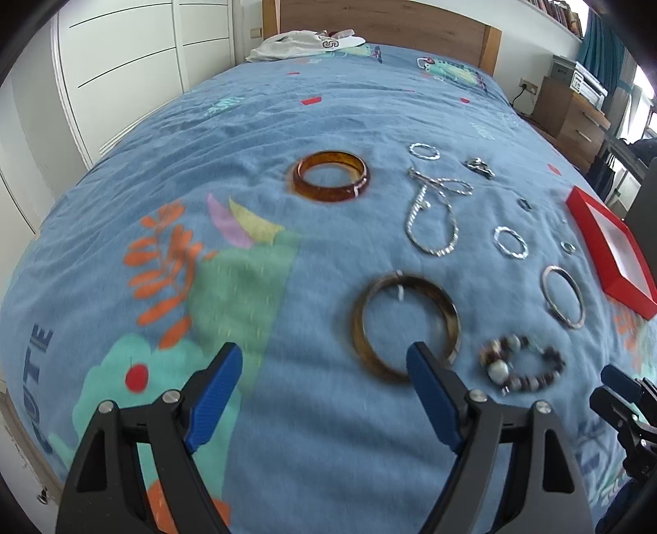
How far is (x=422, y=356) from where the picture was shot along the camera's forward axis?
9.8cm

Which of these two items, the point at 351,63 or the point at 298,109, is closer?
the point at 298,109

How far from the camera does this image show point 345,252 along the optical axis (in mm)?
182

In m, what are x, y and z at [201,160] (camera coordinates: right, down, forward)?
(-0.149, -0.139, 0.253)

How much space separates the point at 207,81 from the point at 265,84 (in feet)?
1.389

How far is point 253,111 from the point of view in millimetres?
339

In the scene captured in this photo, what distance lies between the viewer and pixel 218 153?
0.259 m

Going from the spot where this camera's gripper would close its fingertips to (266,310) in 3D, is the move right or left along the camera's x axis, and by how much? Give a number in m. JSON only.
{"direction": "left", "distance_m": 0.037}

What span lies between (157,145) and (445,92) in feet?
2.655

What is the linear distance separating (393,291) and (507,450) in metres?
0.142

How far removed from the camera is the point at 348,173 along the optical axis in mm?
235

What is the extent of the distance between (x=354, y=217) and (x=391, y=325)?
0.094 meters

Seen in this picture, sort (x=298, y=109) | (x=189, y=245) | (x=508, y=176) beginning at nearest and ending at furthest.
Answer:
(x=189, y=245)
(x=508, y=176)
(x=298, y=109)

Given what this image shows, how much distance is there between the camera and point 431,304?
16.4 centimetres

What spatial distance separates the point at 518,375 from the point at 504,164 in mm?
327

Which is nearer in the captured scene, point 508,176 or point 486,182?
point 486,182

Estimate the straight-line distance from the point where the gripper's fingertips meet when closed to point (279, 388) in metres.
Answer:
0.039

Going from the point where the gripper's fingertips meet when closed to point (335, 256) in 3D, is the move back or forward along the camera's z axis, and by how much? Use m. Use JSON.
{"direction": "forward", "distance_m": 0.049}

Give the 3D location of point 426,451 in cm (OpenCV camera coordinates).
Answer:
(5.7, 9.9, 10.8)

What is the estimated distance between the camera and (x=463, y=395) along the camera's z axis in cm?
7.0

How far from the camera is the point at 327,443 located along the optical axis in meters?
0.114

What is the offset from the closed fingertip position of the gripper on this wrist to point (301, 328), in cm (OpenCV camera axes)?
(-1.4, -0.3, 2.1)

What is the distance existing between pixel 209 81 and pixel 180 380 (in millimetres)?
1019

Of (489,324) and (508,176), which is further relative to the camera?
(508,176)

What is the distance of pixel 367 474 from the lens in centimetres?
10.3

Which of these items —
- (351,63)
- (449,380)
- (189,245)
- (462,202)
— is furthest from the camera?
(351,63)

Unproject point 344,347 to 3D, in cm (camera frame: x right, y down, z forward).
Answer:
(1.2, 4.3, 14.6)
